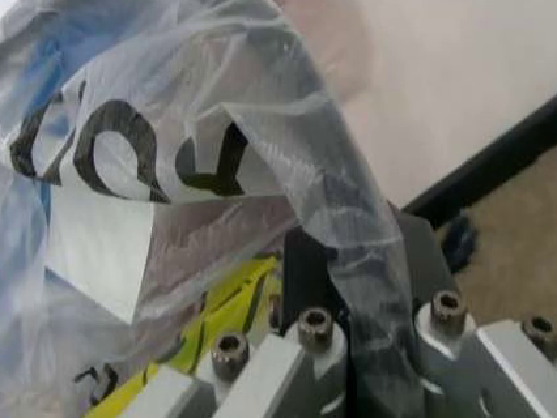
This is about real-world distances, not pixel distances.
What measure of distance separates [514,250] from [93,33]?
0.458 metres

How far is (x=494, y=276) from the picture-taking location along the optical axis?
18.11 inches

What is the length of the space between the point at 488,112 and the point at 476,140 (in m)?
0.027

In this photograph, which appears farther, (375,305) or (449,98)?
(449,98)

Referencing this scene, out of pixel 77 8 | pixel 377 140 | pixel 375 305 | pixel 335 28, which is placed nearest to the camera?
pixel 375 305

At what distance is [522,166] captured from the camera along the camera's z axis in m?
0.477

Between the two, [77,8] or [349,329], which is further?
[77,8]

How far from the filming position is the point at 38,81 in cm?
15.4

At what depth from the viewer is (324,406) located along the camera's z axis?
0.286 ft

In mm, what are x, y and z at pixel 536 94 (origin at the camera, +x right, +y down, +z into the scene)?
(274, -91, 435)

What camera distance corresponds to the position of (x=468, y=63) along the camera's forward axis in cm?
41.4

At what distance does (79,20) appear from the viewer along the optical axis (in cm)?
14.1

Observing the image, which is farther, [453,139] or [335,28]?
[453,139]

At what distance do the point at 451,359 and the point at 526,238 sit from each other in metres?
0.438

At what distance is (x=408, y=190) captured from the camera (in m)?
0.500

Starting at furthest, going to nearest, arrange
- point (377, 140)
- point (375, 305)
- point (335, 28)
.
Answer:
1. point (377, 140)
2. point (335, 28)
3. point (375, 305)

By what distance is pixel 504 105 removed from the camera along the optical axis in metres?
0.441

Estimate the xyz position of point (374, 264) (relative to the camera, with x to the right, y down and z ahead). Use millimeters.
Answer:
(22, 10, 98)

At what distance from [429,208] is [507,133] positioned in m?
0.107

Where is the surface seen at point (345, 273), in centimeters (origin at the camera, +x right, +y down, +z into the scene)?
(1.6, 1.1, 10.0)

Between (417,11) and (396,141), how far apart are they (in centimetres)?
11.3

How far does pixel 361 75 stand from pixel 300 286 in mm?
341

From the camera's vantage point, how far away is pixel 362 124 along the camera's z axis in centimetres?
44.9
